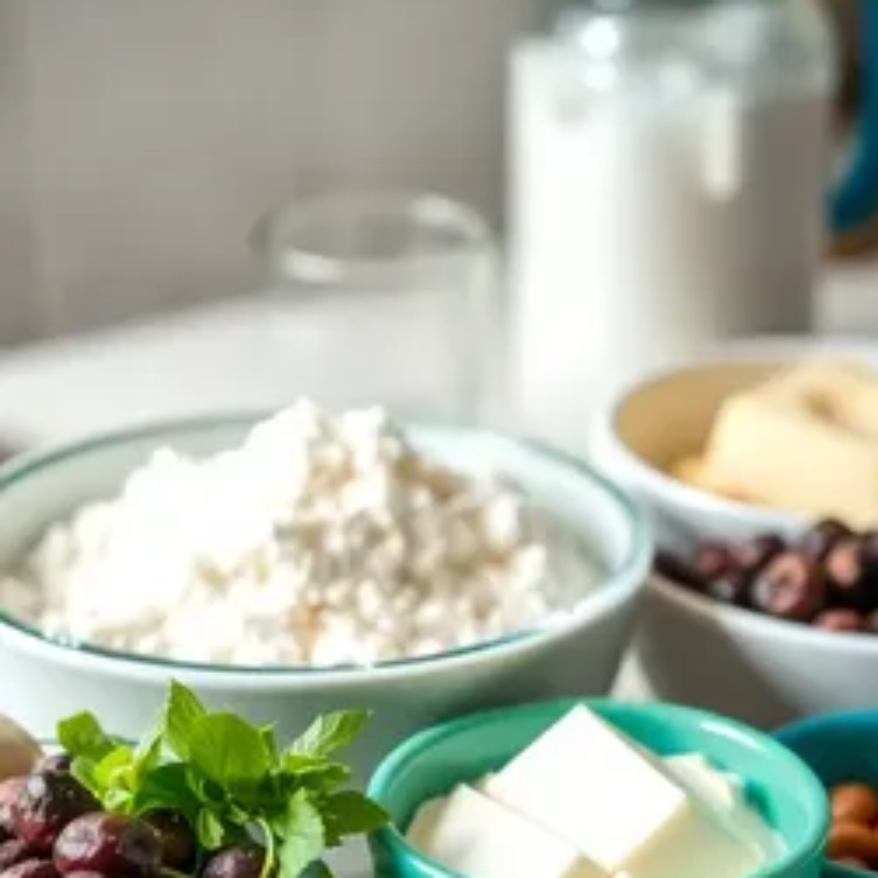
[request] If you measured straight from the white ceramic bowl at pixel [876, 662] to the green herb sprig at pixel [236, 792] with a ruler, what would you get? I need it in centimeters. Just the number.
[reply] 22.7
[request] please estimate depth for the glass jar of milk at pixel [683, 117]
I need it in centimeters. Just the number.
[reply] 133.8
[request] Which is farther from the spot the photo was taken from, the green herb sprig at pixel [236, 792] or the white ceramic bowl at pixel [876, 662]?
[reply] white ceramic bowl
